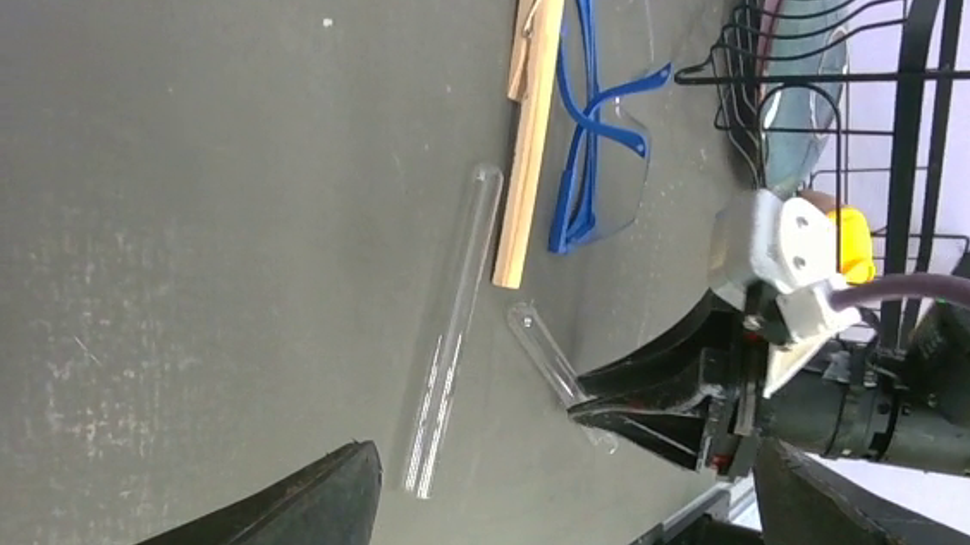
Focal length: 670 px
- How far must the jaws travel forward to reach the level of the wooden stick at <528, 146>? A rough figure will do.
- 0.20 meters
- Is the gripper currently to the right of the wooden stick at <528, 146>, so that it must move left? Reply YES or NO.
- YES
